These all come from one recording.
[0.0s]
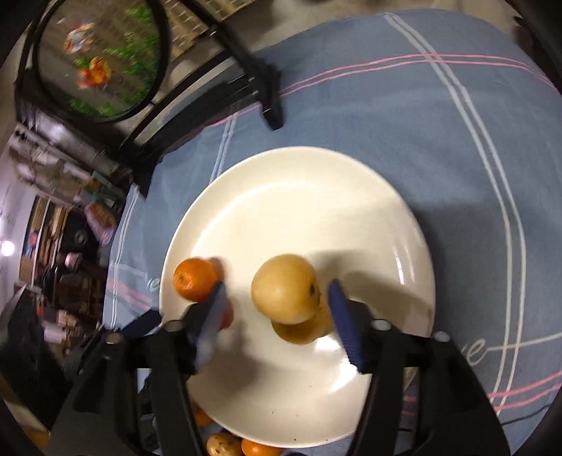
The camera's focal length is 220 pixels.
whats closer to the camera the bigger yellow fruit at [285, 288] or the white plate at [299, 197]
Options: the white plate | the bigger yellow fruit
the bigger yellow fruit
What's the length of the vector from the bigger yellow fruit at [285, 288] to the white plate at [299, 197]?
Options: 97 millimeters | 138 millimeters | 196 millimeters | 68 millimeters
97 millimeters
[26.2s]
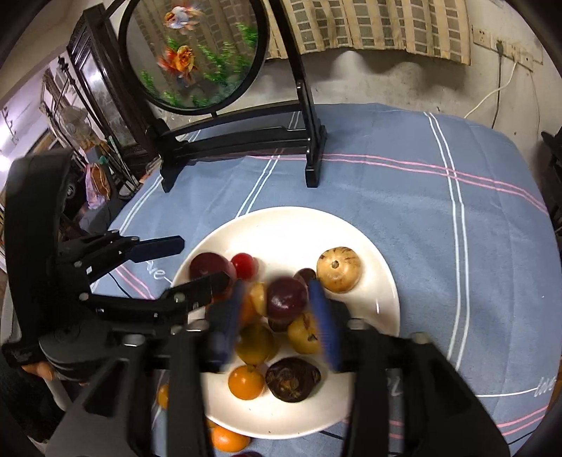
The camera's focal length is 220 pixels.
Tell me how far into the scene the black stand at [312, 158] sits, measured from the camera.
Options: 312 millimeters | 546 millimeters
312 millimeters
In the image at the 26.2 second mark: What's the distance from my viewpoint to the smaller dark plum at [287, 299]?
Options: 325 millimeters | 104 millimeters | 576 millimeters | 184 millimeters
184 millimeters
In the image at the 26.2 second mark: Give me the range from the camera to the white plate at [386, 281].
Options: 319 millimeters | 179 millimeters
179 millimeters
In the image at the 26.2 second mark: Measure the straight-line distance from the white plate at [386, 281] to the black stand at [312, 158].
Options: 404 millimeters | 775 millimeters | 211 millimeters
211 millimeters
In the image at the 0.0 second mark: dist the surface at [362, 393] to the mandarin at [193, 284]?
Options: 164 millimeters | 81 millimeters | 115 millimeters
164 millimeters
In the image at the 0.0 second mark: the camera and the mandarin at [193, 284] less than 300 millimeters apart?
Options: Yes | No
Yes
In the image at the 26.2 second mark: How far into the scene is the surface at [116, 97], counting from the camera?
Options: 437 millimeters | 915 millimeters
915 millimeters
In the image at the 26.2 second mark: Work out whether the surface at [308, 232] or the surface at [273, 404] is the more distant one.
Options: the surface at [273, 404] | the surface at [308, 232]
the surface at [308, 232]
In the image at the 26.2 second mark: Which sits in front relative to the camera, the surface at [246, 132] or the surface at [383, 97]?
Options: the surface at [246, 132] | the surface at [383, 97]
the surface at [246, 132]
